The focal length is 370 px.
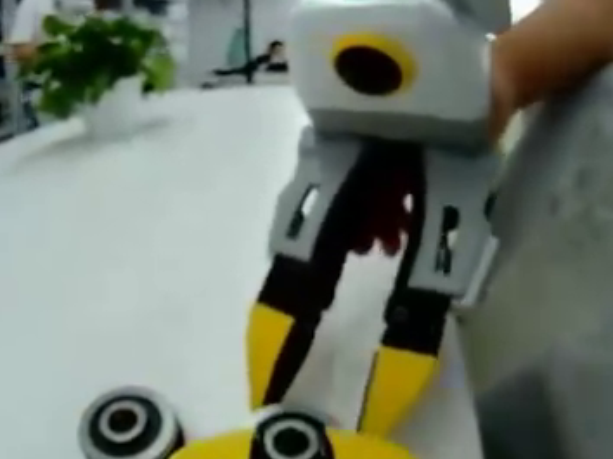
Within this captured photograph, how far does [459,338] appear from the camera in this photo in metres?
0.193

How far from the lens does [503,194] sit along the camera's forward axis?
0.799 ft

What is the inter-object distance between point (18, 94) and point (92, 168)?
74.31 inches

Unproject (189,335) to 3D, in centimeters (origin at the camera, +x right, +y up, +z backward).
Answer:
(-6.4, -5.8, -19.0)

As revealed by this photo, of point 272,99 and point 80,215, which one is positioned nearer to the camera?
point 80,215

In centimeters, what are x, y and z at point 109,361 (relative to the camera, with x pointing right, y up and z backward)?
(-10.4, -6.8, -16.6)

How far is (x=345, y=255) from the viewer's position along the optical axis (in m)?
0.178

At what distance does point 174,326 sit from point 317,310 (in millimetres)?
91

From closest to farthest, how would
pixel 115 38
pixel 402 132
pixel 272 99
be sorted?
pixel 402 132 < pixel 115 38 < pixel 272 99

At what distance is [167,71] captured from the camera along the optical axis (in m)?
0.723

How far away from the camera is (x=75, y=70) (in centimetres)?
58.2

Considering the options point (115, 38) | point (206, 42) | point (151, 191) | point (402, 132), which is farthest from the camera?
point (206, 42)

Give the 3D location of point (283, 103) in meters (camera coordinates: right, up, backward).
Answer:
(-0.067, 0.390, -1.088)

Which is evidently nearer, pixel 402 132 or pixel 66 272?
pixel 402 132

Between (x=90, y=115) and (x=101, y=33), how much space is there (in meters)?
0.178

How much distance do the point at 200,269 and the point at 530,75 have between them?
253 mm

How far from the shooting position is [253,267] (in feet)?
0.838

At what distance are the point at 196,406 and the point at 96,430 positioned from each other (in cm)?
4.9

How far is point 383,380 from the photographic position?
12.4cm

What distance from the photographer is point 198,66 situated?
4621 millimetres

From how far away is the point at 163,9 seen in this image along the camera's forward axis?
3.447 metres

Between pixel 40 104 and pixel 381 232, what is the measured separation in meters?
0.789

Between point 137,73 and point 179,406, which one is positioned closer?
point 179,406
